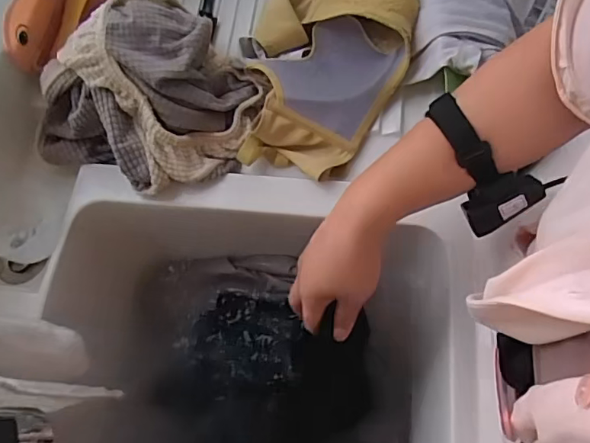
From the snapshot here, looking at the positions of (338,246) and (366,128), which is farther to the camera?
(366,128)

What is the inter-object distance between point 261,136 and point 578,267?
1.289ft

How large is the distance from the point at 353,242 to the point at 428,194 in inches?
3.07

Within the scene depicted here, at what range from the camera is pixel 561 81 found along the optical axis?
13.95 inches

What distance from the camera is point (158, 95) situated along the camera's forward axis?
0.551 metres

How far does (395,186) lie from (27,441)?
11.84 inches

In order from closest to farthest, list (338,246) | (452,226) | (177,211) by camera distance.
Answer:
(338,246)
(452,226)
(177,211)

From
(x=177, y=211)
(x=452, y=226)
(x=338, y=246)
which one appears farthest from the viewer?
(x=177, y=211)

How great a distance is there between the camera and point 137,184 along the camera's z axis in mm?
576

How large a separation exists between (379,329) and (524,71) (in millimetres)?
357

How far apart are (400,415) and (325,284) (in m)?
0.236

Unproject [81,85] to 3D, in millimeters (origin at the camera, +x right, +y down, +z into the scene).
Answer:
(-235, -153, 584)

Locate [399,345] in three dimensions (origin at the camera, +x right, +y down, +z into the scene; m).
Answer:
(0.127, 0.147, 0.629)

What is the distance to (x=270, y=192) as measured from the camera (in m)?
0.583

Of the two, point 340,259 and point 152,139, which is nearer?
point 340,259

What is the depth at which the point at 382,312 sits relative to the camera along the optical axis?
63.7 centimetres

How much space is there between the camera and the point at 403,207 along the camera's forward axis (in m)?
0.442

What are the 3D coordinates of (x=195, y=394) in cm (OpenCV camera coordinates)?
(-11.6, 20.5, 65.9)

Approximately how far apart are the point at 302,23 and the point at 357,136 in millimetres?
157

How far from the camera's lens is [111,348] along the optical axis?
667 millimetres

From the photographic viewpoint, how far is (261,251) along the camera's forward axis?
2.203 ft

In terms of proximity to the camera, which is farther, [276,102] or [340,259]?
[276,102]

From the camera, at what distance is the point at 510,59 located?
400 millimetres
